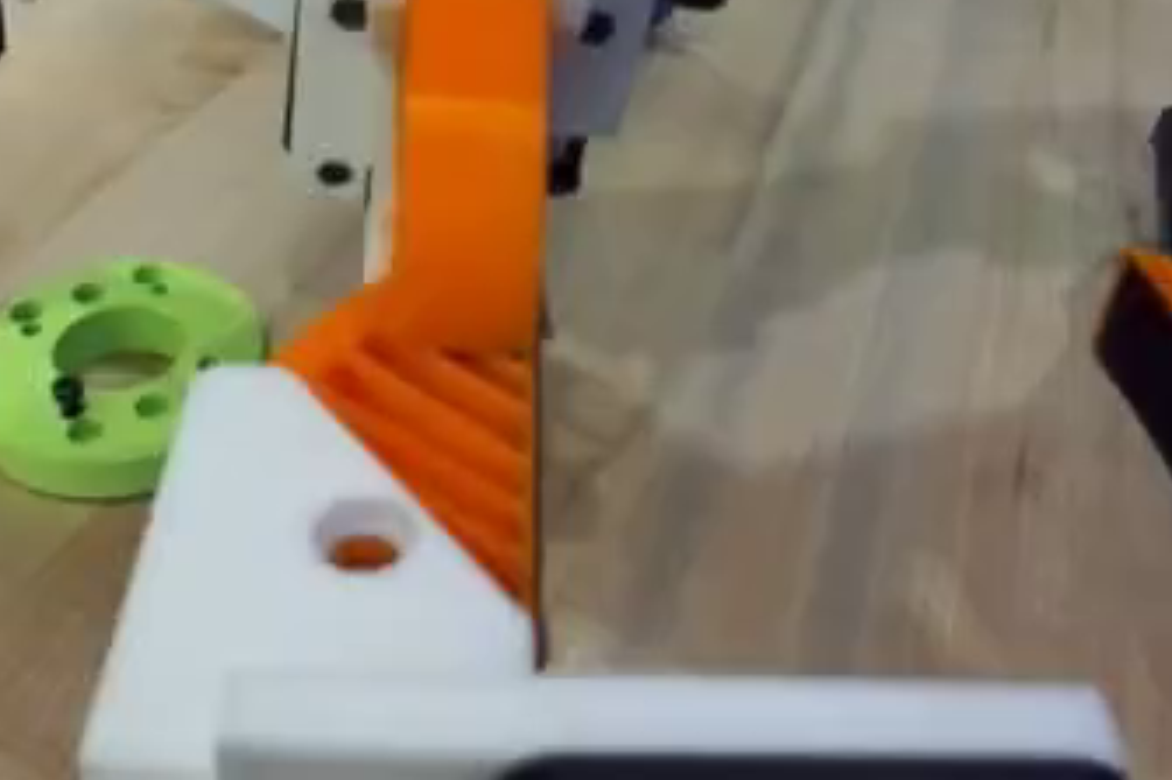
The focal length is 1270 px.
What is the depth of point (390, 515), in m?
0.14
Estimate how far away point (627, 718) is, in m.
0.10
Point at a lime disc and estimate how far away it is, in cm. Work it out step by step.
Pixel: (113, 372)
Edge pixels: (4, 478), (182, 266)
Size in the image = √((182 − 4)² + (478 − 266)²) = 277 px
Physical size ≈ 8.6 cm
Depth = focal length × physical size / size in the image = 1270 × 8.6 / 277 = 39.4 cm
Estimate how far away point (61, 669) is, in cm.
31.7
